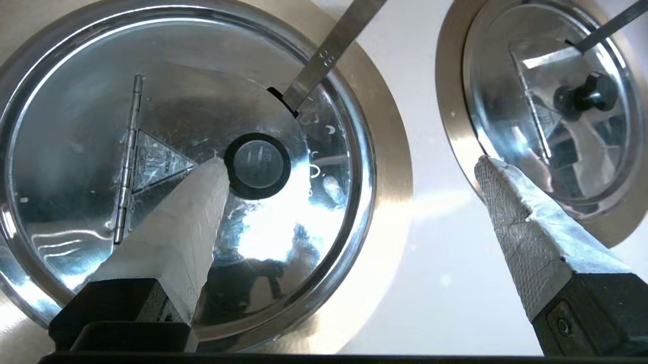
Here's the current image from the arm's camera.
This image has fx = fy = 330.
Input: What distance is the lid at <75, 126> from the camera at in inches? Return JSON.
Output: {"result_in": 8.2}
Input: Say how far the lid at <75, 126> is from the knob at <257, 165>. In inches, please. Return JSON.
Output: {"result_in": 4.6}
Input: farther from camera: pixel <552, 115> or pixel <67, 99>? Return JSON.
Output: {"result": "pixel <552, 115>"}
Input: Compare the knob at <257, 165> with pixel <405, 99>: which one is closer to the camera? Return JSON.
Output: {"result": "knob at <257, 165>"}
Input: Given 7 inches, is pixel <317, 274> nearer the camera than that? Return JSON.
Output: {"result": false}
